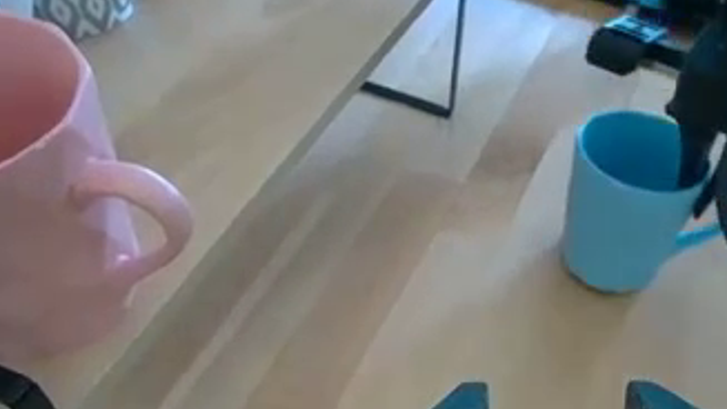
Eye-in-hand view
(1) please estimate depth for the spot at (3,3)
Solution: 33.9 cm
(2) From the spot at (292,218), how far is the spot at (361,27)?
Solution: 15.8 cm
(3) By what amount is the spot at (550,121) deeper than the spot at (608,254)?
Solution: 16.3 cm
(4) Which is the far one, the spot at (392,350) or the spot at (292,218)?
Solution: the spot at (292,218)
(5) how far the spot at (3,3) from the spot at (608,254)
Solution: 34.9 cm
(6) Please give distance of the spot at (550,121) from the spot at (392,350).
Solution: 27.0 cm
